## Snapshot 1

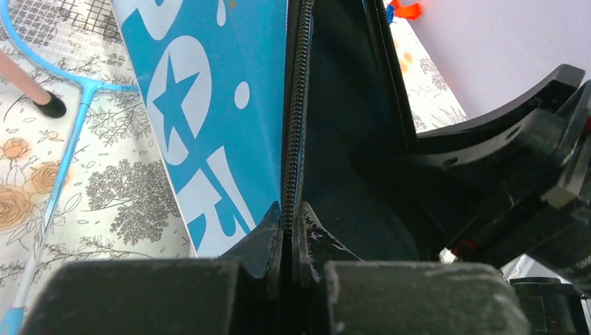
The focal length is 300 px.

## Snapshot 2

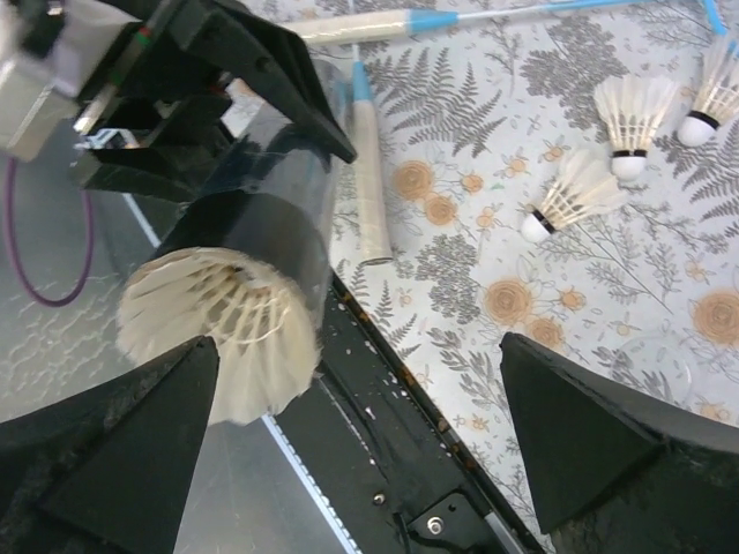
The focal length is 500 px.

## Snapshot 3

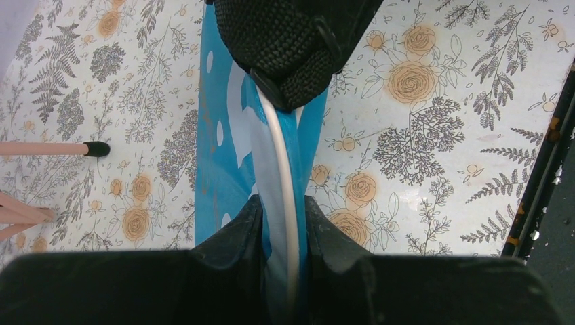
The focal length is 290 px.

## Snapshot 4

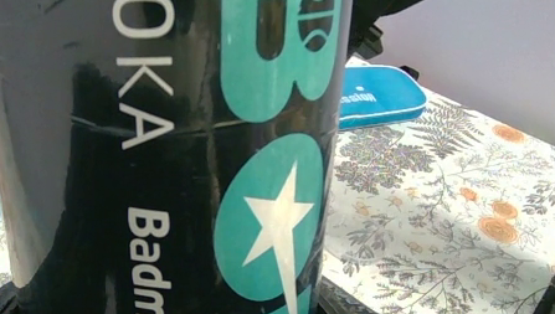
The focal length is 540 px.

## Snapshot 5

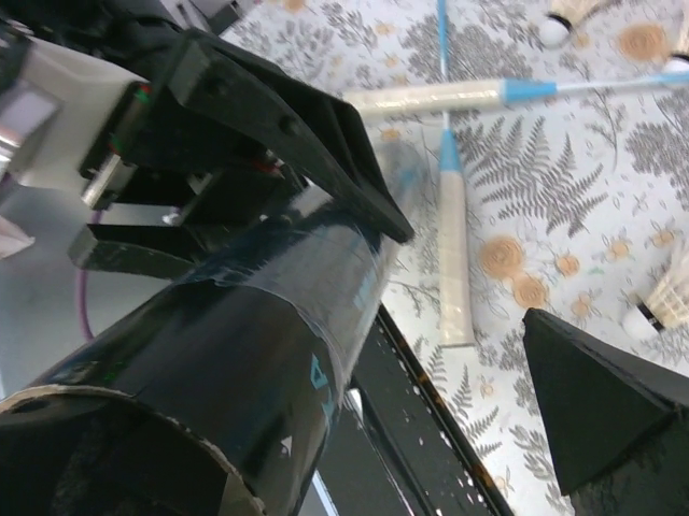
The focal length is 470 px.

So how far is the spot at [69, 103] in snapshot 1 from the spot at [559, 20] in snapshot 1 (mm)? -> 721 mm.
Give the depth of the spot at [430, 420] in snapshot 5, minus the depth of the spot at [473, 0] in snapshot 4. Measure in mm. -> -389 mm.
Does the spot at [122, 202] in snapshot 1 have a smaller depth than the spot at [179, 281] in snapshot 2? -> No.
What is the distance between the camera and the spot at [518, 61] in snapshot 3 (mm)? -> 236 mm.
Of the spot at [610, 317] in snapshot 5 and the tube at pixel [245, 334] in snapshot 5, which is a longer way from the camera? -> The spot at [610, 317] in snapshot 5.
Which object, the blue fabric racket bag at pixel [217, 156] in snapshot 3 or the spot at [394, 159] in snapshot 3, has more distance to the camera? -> The spot at [394, 159] in snapshot 3.
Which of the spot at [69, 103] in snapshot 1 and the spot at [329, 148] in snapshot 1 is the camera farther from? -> The spot at [69, 103] in snapshot 1.
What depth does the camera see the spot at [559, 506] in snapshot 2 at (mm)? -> 107 mm.
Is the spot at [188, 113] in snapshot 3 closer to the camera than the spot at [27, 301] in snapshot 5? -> Yes.
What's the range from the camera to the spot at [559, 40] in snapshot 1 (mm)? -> 503 mm.
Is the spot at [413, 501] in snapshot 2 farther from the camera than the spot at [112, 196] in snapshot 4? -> Yes.
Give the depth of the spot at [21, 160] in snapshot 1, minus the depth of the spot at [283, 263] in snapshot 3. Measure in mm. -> 183 mm.
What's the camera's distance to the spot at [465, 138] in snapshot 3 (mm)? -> 239 mm.
